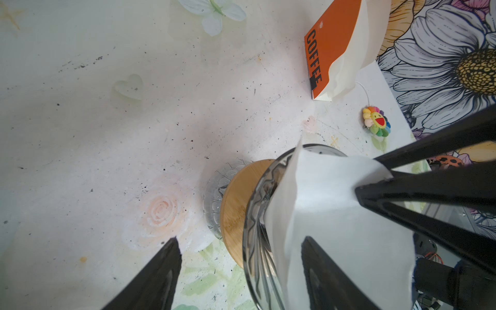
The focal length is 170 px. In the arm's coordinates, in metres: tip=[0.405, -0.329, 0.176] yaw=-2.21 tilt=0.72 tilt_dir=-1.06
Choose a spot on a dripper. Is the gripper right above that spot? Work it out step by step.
Dripper: pixel (255, 214)
Spot straight below the gripper: (240, 249)
Gap right in the image ≈ 0.010 m
Gap up in the image ≈ 0.016 m
Image right, in the arm's axes = (cos(yaw), sin(yaw)) = (cos(-2.21), sin(-2.21)) = (-0.597, -0.803)
Image up, in the arm's axes = (-sin(yaw), cos(yaw)) = (0.803, -0.597)
Move = gap right × image right + gap up × image up = 0.010 × (-0.597, -0.803) + 0.016 × (0.803, -0.597) = (0.007, -0.018) m
Goal = tip + move = (0.405, -0.329) + (0.007, -0.018) = (0.412, -0.347) m
Length of the move = √(0.007² + (-0.018)²) = 0.019 m
Lined up (within 0.02 m)? 0.019 < 0.02, so yes
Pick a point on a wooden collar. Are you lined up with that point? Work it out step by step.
Wooden collar: pixel (235, 204)
Spot straight below the gripper: (240, 249)
Gap right in the image ≈ 0.016 m (as if seen from straight overhead; perspective puts the point's pixel left of the landing spot)
Gap up in the image ≈ 0.016 m
Image right, in the arm's axes = (cos(yaw), sin(yaw)) = (cos(-2.21), sin(-2.21)) = (-0.597, -0.803)
Image up, in the arm's axes = (-sin(yaw), cos(yaw)) = (0.803, -0.597)
Move = gap right × image right + gap up × image up = 0.016 × (-0.597, -0.803) + 0.016 × (0.803, -0.597) = (0.003, -0.022) m
Goal = tip + move = (0.405, -0.329) + (0.003, -0.022) = (0.408, -0.351) m
Length of the move = √(0.003² + (-0.022)²) = 0.022 m
Lined up (within 0.02 m)? 0.022 ≥ 0.02, so no
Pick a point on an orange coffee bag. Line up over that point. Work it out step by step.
Orange coffee bag: pixel (330, 45)
Spot straight below the gripper: (240, 249)
Gap right in the image ≈ 0.194 m
Gap up in the image ≈ 0.242 m
Image right, in the arm's axes = (cos(yaw), sin(yaw)) = (cos(-2.21), sin(-2.21)) = (-0.597, -0.803)
Image up, in the arm's axes = (-sin(yaw), cos(yaw)) = (0.803, -0.597)
Move = gap right × image right + gap up × image up = 0.194 × (-0.597, -0.803) + 0.242 × (0.803, -0.597) = (0.079, -0.300) m
Goal = tip + move = (0.405, -0.329) + (0.079, -0.300) = (0.484, -0.629) m
Length of the move = √(0.079² + (-0.300)²) = 0.310 m
Lined up to begin with (within 0.02 m)? 0.310 ≥ 0.02, so no
